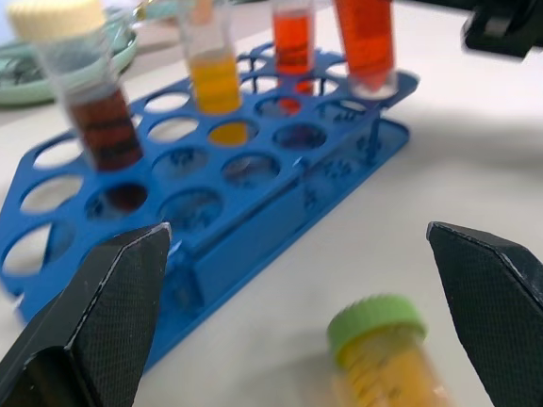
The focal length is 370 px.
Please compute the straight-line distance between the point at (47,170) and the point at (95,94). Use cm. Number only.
5.7
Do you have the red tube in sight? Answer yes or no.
Yes.
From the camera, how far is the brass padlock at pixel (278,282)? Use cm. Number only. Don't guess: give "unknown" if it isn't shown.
unknown
